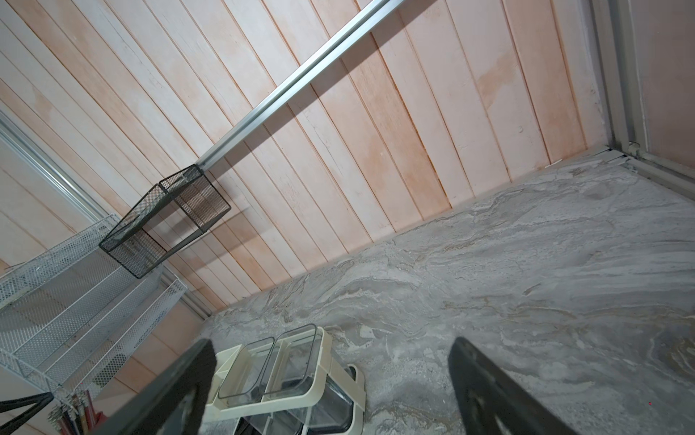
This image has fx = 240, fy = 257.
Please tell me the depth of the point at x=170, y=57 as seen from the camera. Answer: 53.9 cm.
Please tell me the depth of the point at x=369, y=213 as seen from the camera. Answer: 60.0 cm.
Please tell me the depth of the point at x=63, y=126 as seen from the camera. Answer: 70.5 cm.
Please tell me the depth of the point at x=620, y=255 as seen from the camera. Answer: 27.8 cm.
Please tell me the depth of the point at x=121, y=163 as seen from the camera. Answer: 72.2 cm.
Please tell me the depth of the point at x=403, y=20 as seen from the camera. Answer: 41.3 cm.
